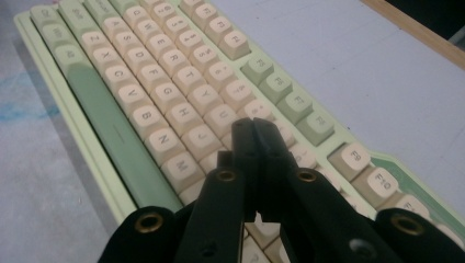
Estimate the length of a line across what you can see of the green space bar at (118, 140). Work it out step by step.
True span ≈ 1.7 cm
Opposite edges: (105, 149), (134, 131)
Span in pixels = sqrt((134 - 105)^2 + (149 - 131)^2) = 34 px
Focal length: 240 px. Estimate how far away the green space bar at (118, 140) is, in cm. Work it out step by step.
Distance = focal length * true span / span in pixels = 240 * 1.7 / 34 = 12.0 cm
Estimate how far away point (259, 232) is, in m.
0.10
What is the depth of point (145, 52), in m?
0.16
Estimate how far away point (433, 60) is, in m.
0.28
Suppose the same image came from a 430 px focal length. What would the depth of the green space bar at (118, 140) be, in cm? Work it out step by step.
Distance = focal length * true span / span in pixels = 430 * 1.7 / 34 = 21.5 cm
